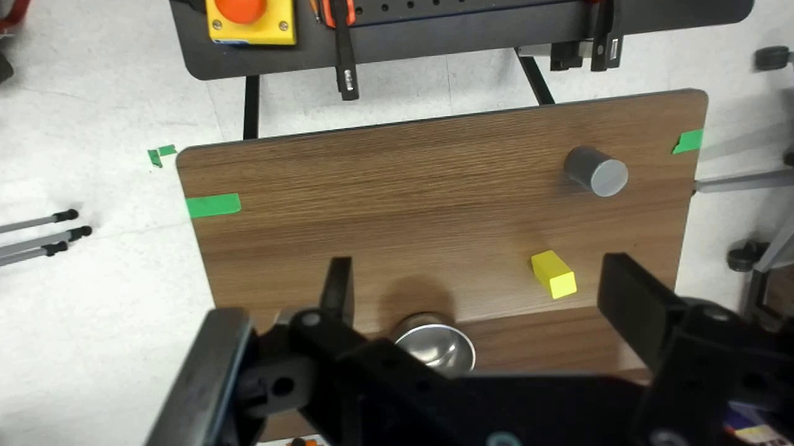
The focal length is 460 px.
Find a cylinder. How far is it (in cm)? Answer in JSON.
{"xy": [597, 171], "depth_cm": 51.9}
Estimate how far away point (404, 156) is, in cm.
53.9
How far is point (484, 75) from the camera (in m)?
1.216
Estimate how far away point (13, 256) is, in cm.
118.9
